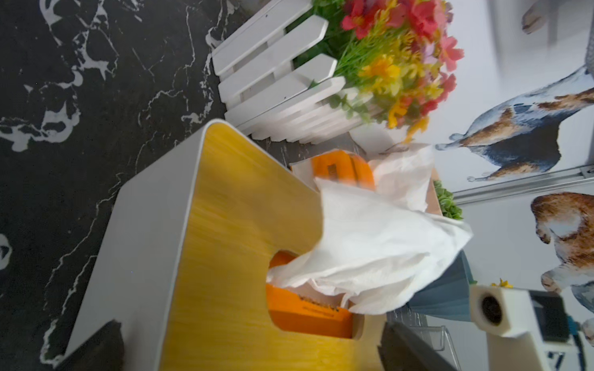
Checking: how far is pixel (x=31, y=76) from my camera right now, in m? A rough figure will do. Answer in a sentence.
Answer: The estimated depth of pixel (x=31, y=76) from the camera is 0.13 m.
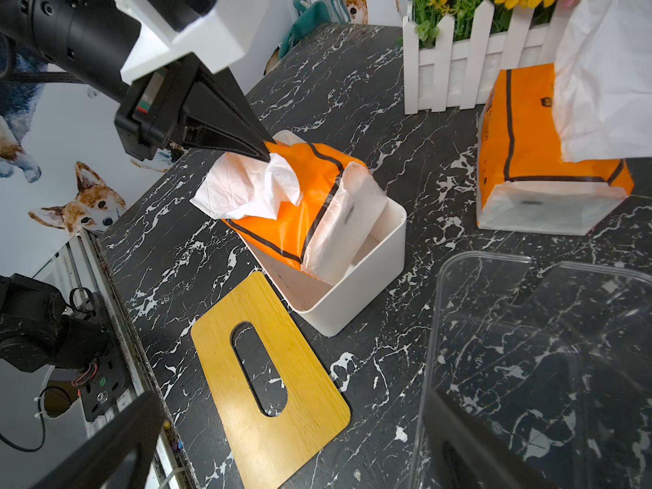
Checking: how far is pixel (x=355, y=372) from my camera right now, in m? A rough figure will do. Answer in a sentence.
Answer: The estimated depth of pixel (x=355, y=372) from the camera is 0.29 m.
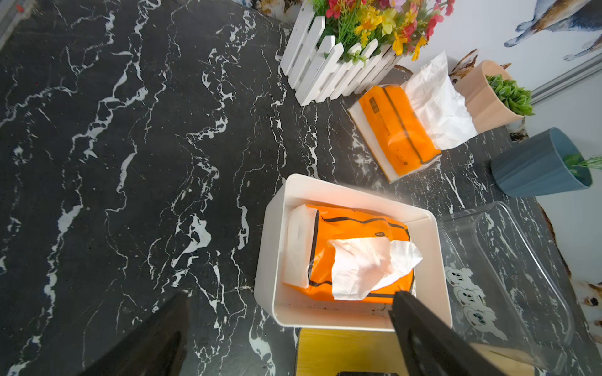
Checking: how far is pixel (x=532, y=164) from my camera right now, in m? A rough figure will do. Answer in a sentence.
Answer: The estimated depth of pixel (x=532, y=164) from the camera is 0.46 m.
